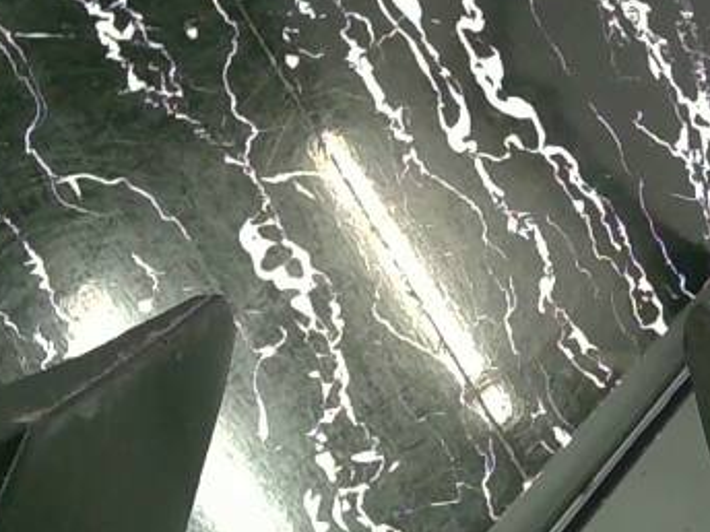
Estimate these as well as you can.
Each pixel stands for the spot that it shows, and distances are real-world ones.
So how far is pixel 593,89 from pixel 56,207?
I get 0.318 m.
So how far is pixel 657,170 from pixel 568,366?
I get 0.152 m.
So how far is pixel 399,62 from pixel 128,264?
I get 0.174 m.
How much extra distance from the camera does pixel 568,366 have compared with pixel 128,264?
Something like 0.102 m.
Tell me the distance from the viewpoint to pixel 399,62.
Roughly 0.425 m from the viewpoint.
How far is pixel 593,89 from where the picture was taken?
Somewhere near 0.489 m.
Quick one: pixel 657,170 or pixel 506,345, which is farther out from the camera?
Pixel 657,170 is deeper.
